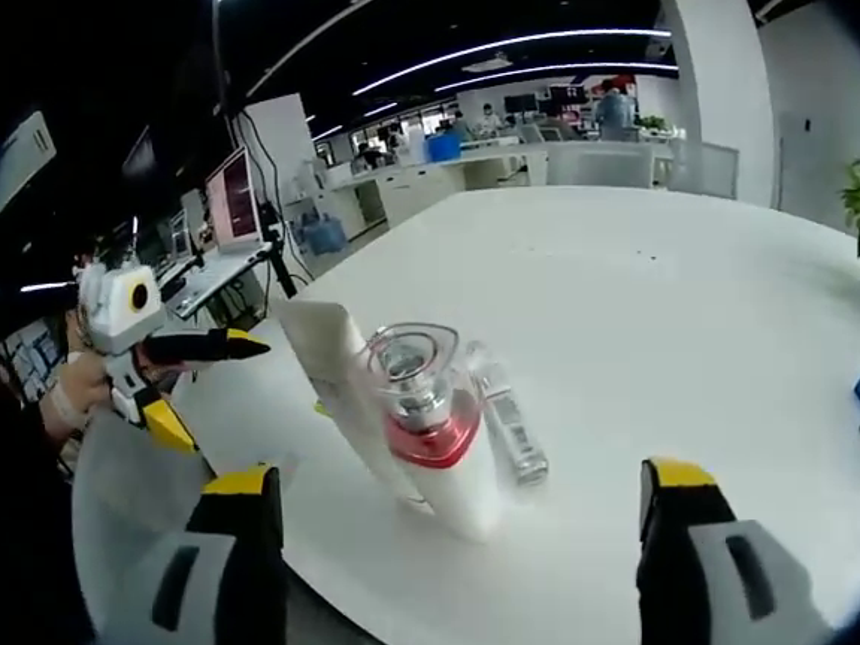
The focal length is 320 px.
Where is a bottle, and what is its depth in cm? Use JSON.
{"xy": [411, 365], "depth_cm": 11.0}
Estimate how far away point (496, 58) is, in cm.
372.7
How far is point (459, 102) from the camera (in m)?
4.466
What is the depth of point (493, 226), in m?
0.719
